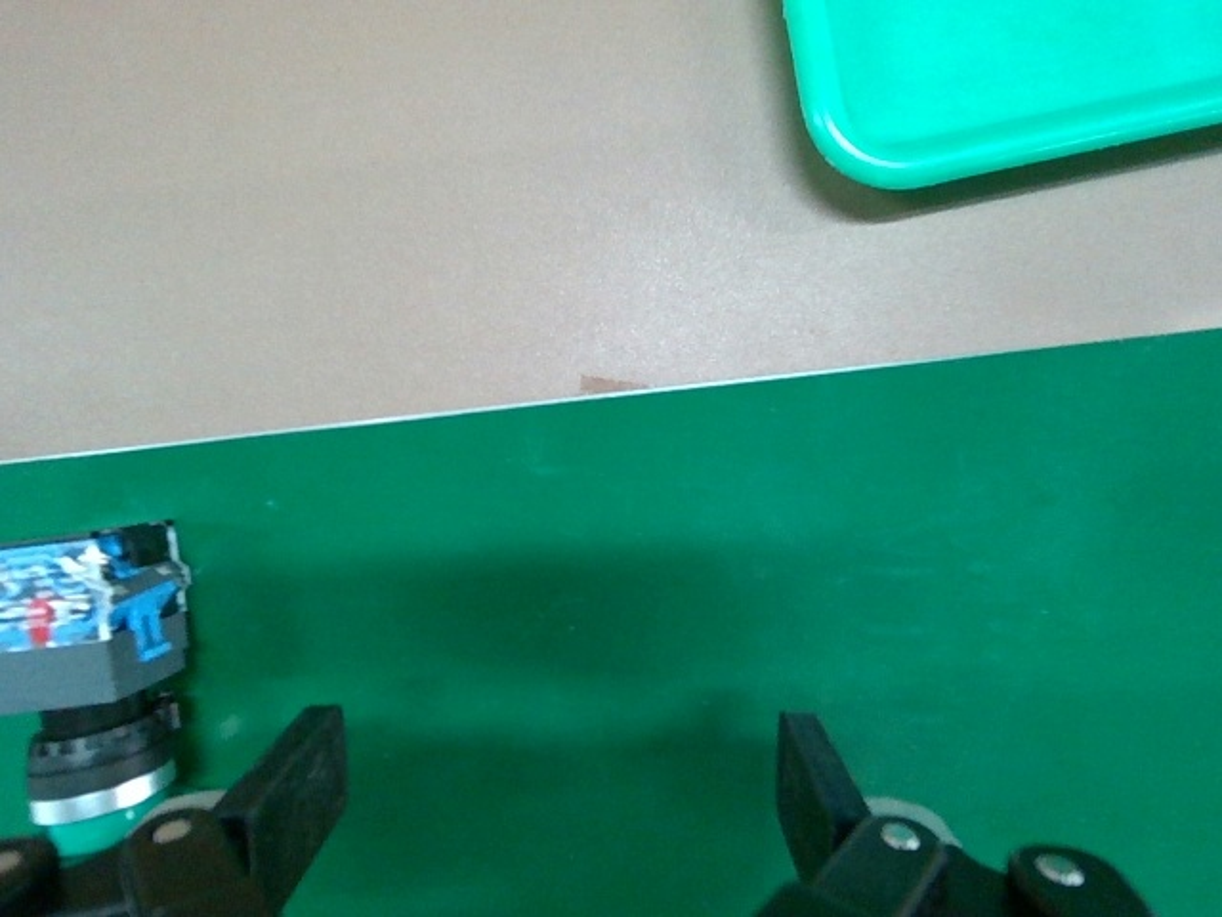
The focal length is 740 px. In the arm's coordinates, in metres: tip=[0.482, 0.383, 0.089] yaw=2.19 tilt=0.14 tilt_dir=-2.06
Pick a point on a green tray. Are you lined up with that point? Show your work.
Green tray: pixel (923, 90)
Spot straight below the gripper: (578, 696)
Gap right in the image ≈ 0.113 m
Gap up in the image ≈ 0.184 m
Image right, in the arm's axes = (cos(yaw), sin(yaw)) = (cos(2.19), sin(2.19)) = (-0.580, 0.814)
Image up, in the arm's axes = (-sin(yaw), cos(yaw)) = (-0.814, -0.580)
Move = gap right × image right + gap up × image up = 0.113 × (-0.580, 0.814) + 0.184 × (-0.814, -0.580) = (-0.215, -0.015) m
New position = tip + move = (0.482, 0.383) + (-0.215, -0.015) = (0.267, 0.368) m
Distance to move = √((-0.215)² + (-0.015)²) = 0.216 m
Lined up (within 0.02 m)? 0.216 ≥ 0.02, so no
